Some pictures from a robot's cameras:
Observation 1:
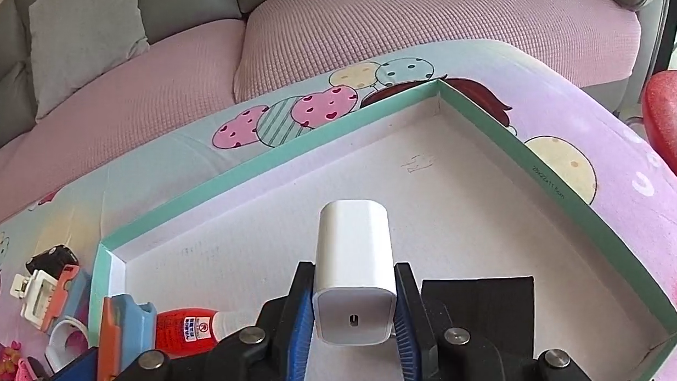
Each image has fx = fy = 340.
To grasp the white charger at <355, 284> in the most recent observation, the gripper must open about 0.026 m.
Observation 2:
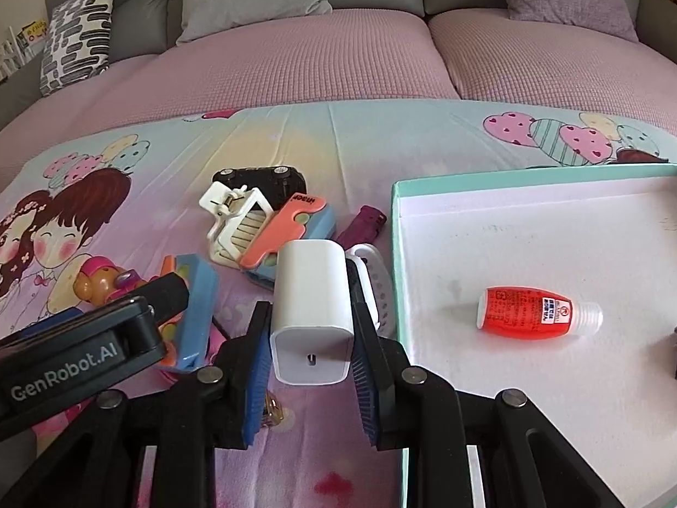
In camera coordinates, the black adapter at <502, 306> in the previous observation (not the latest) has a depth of 0.123 m.
